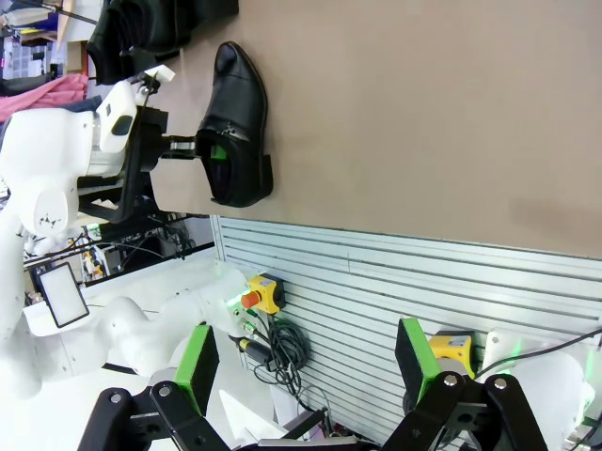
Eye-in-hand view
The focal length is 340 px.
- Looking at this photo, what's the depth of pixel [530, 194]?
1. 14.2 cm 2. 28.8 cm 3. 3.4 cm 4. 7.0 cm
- 2
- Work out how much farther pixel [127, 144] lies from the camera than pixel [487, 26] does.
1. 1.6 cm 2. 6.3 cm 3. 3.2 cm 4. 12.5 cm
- 4
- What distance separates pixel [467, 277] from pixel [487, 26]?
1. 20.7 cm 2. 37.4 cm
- 2
